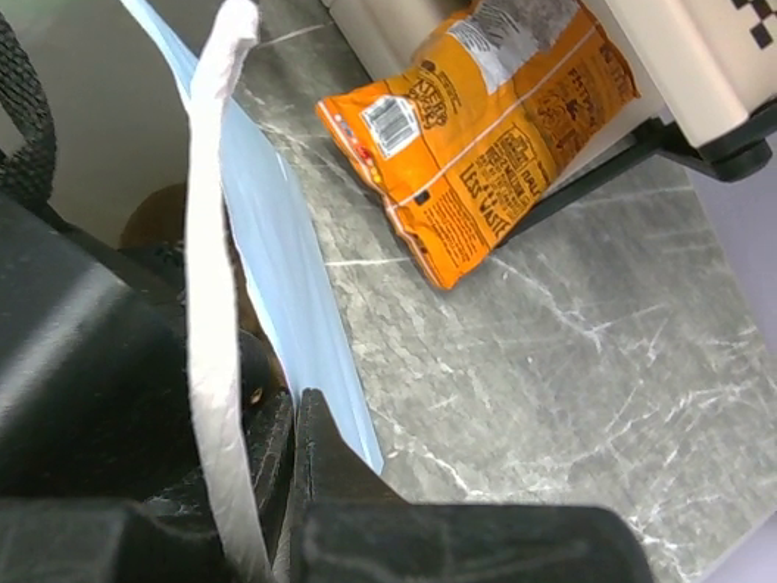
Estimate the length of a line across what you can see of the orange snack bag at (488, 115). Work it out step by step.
Real size ≈ 15.4 cm
Edges: (432, 34), (543, 194)
Size in the image = √((543 - 432)² + (194 - 34)²) = 195 px
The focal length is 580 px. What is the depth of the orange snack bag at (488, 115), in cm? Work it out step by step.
Distance from the camera = focal length · real size / size in the image = 580 · 15.4 / 195 = 45.8 cm
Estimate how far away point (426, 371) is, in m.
0.48
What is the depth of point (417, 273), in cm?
48.3
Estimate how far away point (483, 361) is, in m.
0.49
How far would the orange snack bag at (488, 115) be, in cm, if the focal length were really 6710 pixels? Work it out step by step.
Distance from the camera = focal length · real size / size in the image = 6710 · 15.4 / 195 = 529.9 cm
